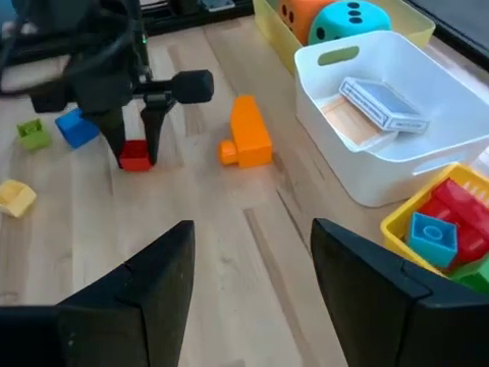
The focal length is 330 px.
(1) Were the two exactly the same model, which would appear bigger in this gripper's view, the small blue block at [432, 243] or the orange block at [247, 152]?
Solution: the small blue block
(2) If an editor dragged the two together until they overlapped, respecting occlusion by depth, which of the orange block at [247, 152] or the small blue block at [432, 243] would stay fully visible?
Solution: the small blue block
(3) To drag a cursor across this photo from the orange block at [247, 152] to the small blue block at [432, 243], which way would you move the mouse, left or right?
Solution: right
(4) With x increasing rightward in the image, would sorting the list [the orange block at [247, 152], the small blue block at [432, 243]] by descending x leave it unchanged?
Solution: no
